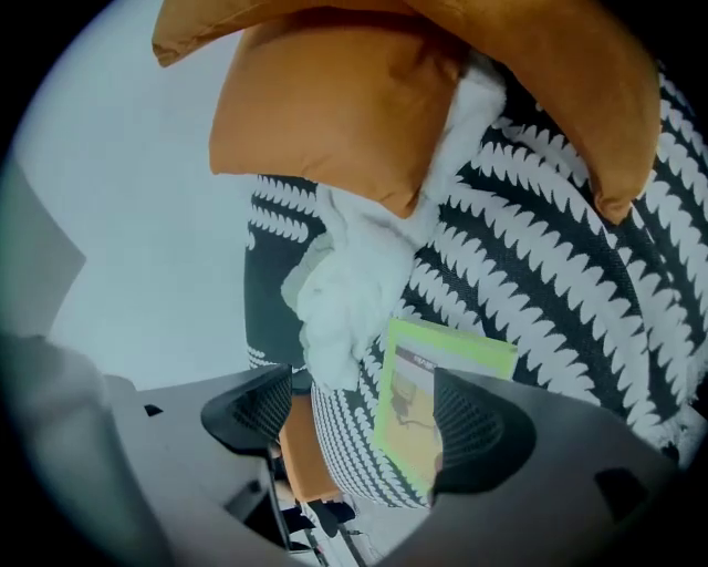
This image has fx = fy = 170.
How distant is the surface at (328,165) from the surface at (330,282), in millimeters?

223 millimetres

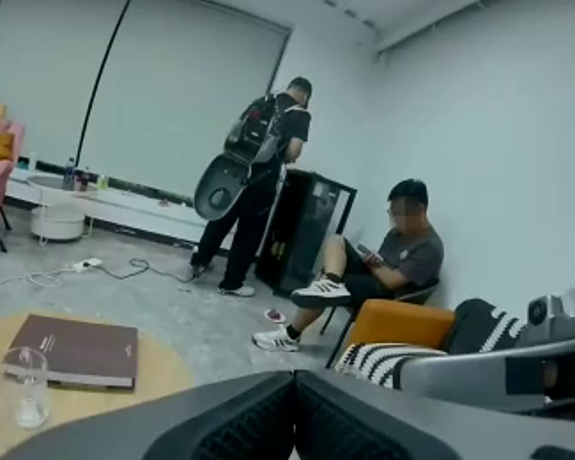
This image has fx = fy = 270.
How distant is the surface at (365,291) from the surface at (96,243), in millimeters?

2321 millimetres

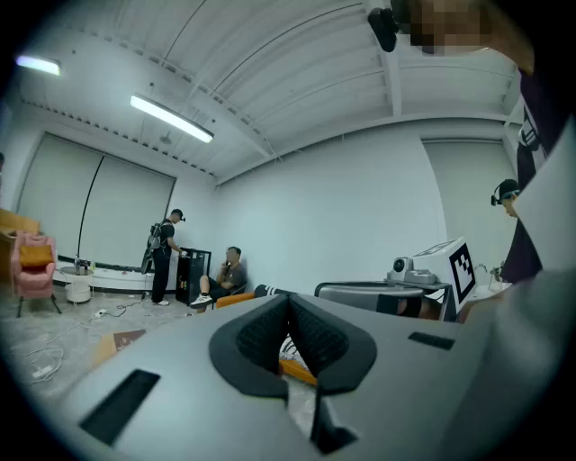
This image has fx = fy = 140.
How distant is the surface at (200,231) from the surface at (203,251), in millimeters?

906 millimetres

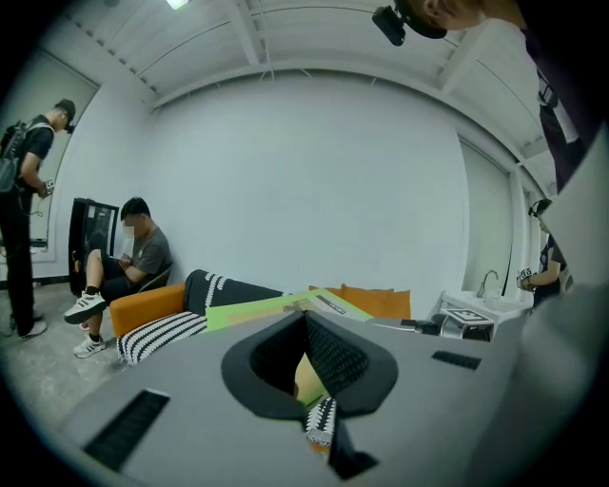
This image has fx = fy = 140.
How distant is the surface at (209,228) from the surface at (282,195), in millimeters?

657 millimetres

